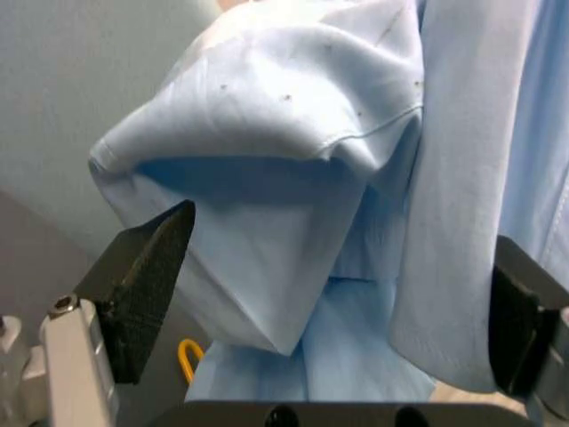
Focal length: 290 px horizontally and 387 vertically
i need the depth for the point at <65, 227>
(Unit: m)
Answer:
0.456 metres.
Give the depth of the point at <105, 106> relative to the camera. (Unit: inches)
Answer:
16.8 inches.
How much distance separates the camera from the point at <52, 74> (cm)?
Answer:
39.2 centimetres.
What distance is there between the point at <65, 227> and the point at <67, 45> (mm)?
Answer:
206 millimetres.
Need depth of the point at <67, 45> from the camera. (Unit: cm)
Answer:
38.8 centimetres.
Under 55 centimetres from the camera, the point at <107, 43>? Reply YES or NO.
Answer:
YES.
